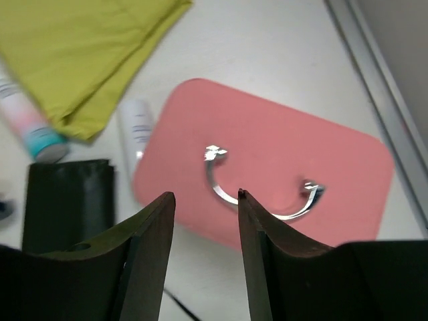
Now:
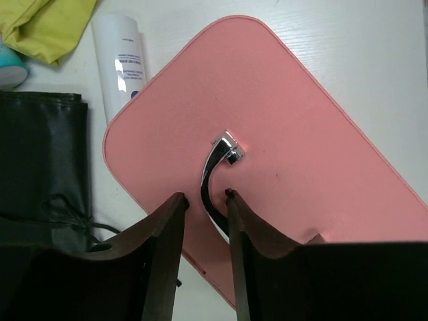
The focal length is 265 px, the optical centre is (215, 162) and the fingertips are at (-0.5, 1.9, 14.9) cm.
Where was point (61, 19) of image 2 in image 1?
[95, 109]
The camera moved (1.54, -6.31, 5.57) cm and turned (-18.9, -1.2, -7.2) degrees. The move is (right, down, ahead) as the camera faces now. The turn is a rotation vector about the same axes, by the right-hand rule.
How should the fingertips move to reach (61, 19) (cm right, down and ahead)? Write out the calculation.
Match in image 1: (95, 109)
Lens distortion: small
With the camera's turn undone = (95, 109) rotated by (18.9, 1.2, 7.2) degrees = (99, -8)
Shift in x = 99 - 61 = 38 px
Pixels from centre = 99 - 215 = -116 px
Depth = (focal length × move right - pixels from centre × move ahead) / shift = (265 × 1.54 - (-116) × 5.57) / 38 = (408.1 - (-646.12)) / 38 = 1054.22 / 38 = 27.7 cm
Right of the camera ≈ -16.4 cm
Down from the camera ≈ -15.2 cm
Offset = (right, down, depth) - fingertips = (-16.4, -15.2, 27.7) - (-0.5, 1.9, 14.9) = (-15.9, -17.1, 12.8) cm
Between the fingers? no
